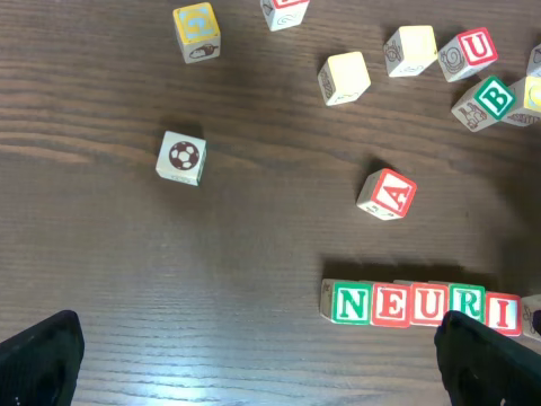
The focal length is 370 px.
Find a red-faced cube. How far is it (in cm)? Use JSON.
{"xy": [384, 199], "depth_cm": 27.7}
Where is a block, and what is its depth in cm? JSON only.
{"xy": [194, 18], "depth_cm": 27.8}
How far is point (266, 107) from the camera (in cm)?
30.8
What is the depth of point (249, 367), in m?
0.279
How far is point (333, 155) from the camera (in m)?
0.310
